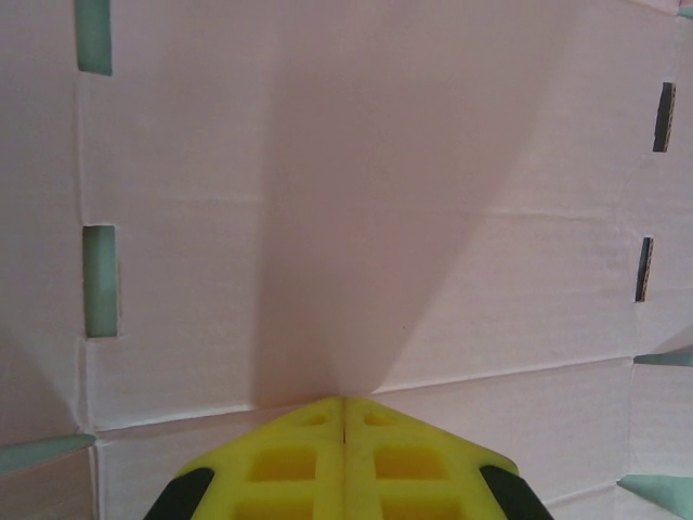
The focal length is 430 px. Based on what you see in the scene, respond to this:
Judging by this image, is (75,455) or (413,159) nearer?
(75,455)

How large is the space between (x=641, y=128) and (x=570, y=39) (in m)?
0.036

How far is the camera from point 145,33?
0.073 meters

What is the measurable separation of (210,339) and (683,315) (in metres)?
0.147

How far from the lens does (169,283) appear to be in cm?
7.9

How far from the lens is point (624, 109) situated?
0.118 m

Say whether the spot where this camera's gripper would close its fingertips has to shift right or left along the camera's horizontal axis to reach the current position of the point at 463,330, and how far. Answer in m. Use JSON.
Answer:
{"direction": "right", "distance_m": 0.030}

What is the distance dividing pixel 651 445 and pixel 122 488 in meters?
0.154

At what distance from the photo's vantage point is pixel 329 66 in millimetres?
87

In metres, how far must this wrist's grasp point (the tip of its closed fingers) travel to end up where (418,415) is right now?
0.020

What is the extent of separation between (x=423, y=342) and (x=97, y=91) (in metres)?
0.083

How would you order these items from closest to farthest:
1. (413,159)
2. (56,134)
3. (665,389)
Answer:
1. (56,134)
2. (413,159)
3. (665,389)

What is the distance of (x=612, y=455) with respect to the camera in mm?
130

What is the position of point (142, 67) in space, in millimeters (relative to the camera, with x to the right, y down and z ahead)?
(-35, -34, 74)

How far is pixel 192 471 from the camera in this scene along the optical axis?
63 millimetres

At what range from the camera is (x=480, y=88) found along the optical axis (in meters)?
0.100

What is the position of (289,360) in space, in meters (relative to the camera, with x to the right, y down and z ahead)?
(-0.011, 0.021, 0.089)

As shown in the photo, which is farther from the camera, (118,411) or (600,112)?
(600,112)

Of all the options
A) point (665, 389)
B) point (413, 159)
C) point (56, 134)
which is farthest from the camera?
point (665, 389)

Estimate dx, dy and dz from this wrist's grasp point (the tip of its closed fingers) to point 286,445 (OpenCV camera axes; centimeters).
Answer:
(-1.0, -0.5, -2.3)

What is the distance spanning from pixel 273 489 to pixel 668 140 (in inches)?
5.69

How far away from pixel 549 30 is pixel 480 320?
75 millimetres

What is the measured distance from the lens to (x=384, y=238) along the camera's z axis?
9.5 cm

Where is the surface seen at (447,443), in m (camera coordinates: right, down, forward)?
(0.018, 0.030, 0.070)

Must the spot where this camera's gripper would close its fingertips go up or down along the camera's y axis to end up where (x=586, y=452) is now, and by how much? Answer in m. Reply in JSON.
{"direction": "down", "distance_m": 0.022}

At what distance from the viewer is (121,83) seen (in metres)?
0.073
